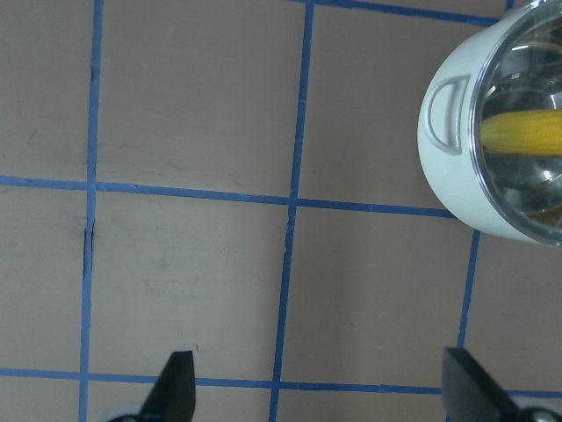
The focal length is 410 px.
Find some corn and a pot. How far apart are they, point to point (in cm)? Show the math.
Corn: at (523, 132), depth ≈ 42.3 cm
Pot: at (452, 189), depth ≈ 43.1 cm
Offset across the image ≈ 9.3 cm
Depth offset = 43.1 − 42.3 = 0.8 cm
Total distance = √(offset across the image² + depth offset²) = √(9.3² + 0.8²) = 9.3 cm
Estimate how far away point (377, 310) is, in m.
0.52
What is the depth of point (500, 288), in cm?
53.3
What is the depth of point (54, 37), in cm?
45.8
